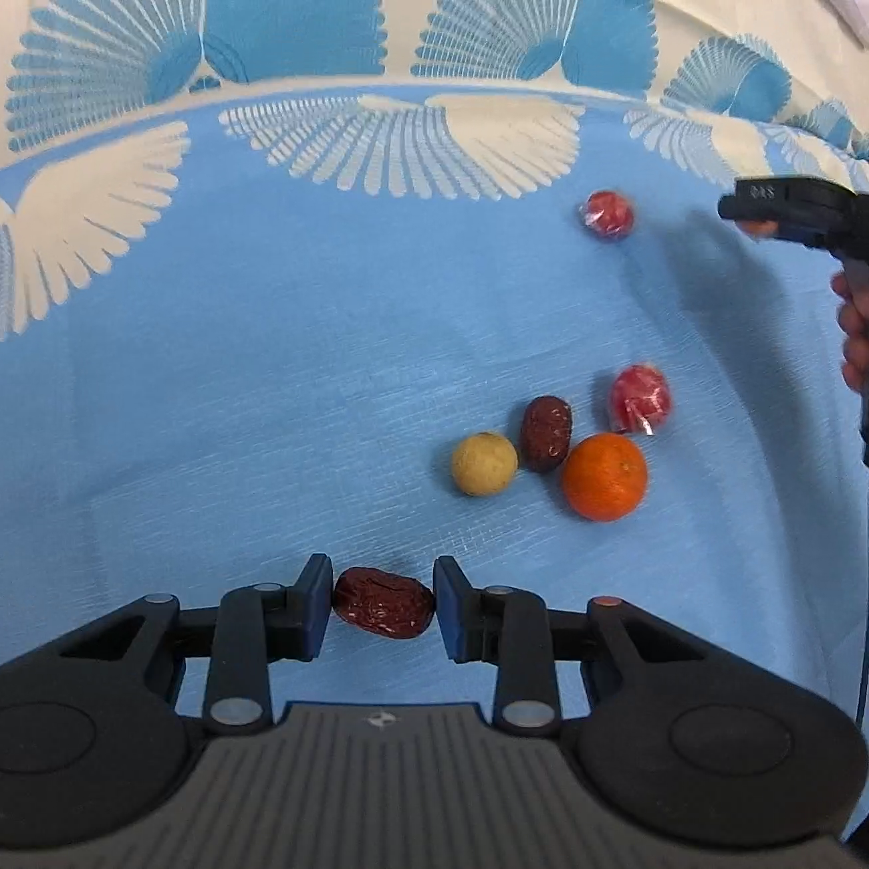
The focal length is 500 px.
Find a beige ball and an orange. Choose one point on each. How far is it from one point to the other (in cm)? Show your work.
Beige ball: at (486, 460), depth ≈ 18.6 cm
Orange: at (605, 472), depth ≈ 18.2 cm
Offset across the image ≈ 4.8 cm
Depth offset = 18.6 − 18.2 = 0.4 cm
Total distance = √(offset across the image² + depth offset²) = √(4.8² + 0.4²) = 4.8 cm
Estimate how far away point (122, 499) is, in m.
0.185
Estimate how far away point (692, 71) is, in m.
0.351
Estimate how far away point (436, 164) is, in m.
0.280
